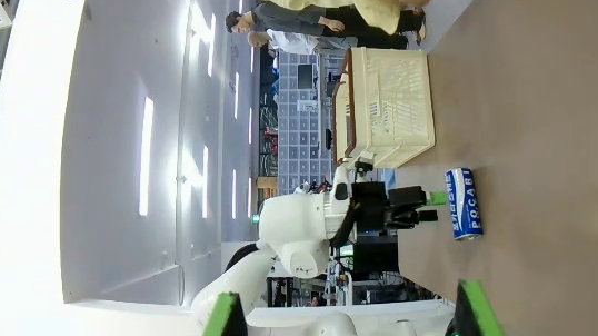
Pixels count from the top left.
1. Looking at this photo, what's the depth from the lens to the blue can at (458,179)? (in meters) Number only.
0.698
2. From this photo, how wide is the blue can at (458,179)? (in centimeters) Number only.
4.9
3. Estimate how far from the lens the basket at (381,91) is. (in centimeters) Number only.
89.5
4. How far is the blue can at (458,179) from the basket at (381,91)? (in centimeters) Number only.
29.7
